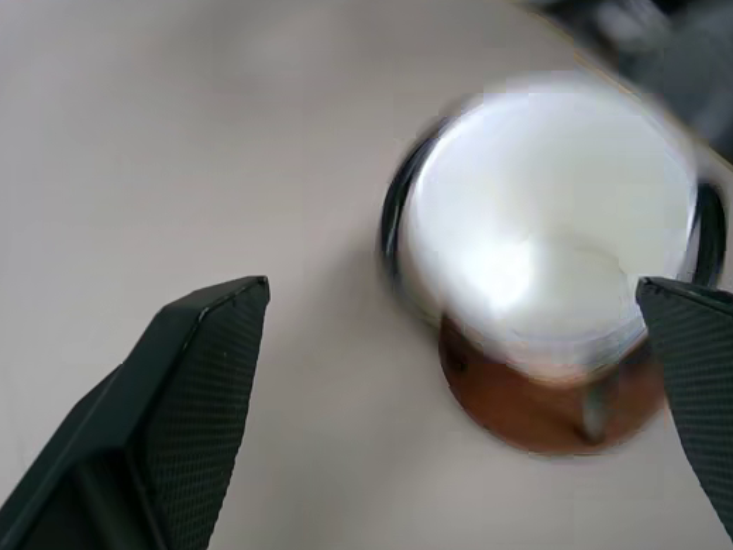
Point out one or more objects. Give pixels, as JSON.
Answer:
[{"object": "cups", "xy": [550, 230]}]

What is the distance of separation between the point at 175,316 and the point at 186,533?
0.091 feet

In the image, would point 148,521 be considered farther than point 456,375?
No

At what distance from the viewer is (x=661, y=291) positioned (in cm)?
9.5

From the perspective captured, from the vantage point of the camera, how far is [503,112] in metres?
0.17

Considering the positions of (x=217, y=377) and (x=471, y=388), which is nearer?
(x=217, y=377)

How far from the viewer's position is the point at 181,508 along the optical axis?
69 millimetres

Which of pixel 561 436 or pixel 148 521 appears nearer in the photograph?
pixel 148 521

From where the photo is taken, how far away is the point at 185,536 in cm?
7.1

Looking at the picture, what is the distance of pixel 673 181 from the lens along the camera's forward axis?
0.491 ft

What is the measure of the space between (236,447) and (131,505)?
28mm

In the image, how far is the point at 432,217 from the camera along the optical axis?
178 millimetres

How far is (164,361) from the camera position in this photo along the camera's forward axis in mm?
68

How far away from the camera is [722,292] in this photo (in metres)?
0.08

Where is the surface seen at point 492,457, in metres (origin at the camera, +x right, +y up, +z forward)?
(0.055, -0.079, 0.241)

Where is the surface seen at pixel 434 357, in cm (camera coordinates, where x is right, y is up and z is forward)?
(3.2, -3.9, 26.3)

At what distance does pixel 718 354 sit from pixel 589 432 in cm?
16.2
